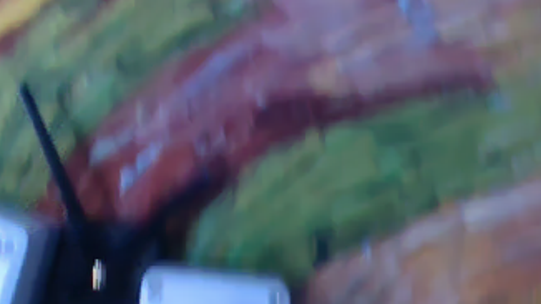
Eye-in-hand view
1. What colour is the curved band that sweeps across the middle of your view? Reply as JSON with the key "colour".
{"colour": "dark red"}
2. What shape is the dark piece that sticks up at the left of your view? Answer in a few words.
Long, thin and straight.
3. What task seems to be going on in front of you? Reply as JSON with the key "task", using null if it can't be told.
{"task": null}
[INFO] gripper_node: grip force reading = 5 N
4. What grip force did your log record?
The log recorded a grip force of 5 N.
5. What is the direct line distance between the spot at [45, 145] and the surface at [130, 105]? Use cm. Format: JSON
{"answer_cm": 5.2}
